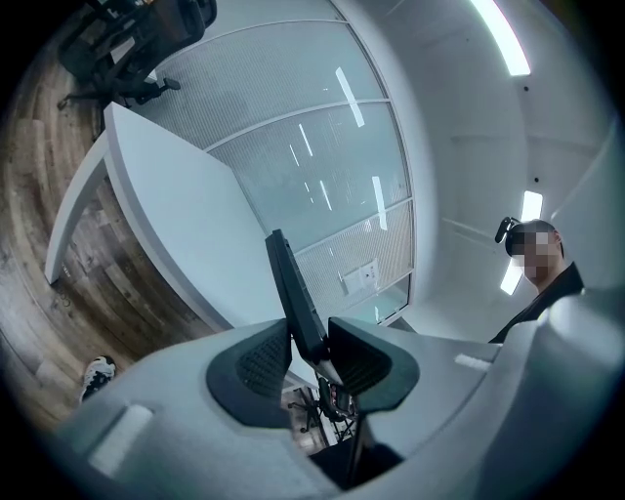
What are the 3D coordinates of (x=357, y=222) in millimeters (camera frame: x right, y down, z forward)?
(504, -317, 1655)

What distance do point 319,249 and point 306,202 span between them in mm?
538

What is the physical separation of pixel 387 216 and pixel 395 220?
167mm

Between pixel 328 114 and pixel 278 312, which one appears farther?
pixel 328 114

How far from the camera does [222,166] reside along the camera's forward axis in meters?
0.81

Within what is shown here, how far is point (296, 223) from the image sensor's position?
1456mm

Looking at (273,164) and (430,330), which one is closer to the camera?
(273,164)

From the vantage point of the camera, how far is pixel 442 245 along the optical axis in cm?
233.6

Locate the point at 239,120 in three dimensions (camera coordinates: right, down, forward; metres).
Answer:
(-0.648, -1.120, 0.950)

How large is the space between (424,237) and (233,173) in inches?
109.63

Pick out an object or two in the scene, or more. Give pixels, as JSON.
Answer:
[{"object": "keyboard", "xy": [293, 293]}, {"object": "desktop", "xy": [166, 205]}]

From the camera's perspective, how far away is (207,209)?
1.454ft

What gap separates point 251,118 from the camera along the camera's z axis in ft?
3.19

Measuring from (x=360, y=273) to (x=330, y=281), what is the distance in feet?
1.49

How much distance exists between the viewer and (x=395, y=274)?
7.294 ft

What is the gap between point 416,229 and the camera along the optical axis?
196.4 cm

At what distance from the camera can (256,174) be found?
1.18 meters

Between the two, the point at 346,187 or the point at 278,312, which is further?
the point at 346,187
